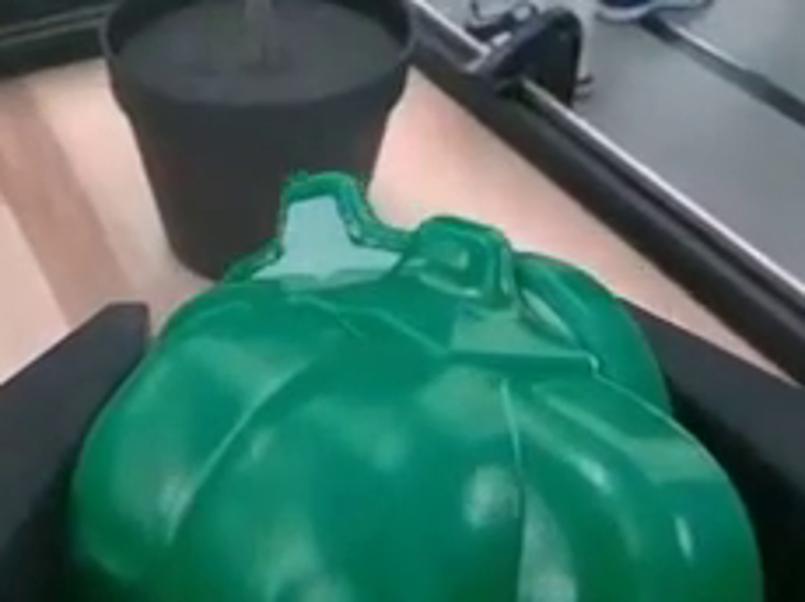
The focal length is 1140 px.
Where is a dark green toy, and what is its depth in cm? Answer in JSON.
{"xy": [418, 547], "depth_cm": 6.0}
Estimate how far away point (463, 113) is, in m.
0.566
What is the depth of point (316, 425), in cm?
6.5
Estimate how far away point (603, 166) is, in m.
0.509
